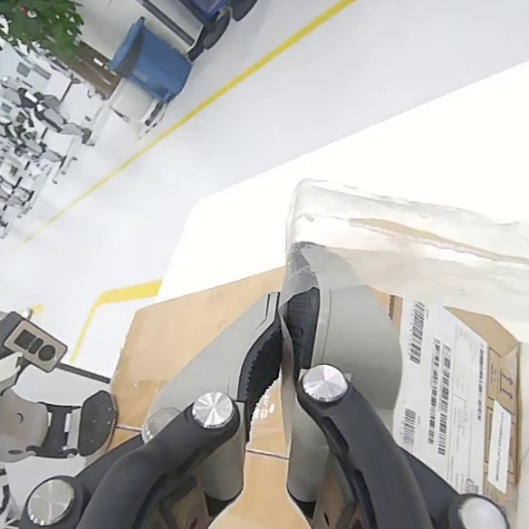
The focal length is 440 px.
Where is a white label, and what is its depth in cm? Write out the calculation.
Pixel: (503, 423)
Endpoints: (497, 488), (502, 406)
Span in the image = √((502 − 497)² + (488 − 406)²) = 82 px
Actual span ≈ 4.9 cm
Depth = focal length × actual span ÷ span in the image = 440 × 4.9 ÷ 82 = 26.3 cm
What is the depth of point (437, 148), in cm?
46.5
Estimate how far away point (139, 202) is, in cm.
322.3
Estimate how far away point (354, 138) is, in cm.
58.5
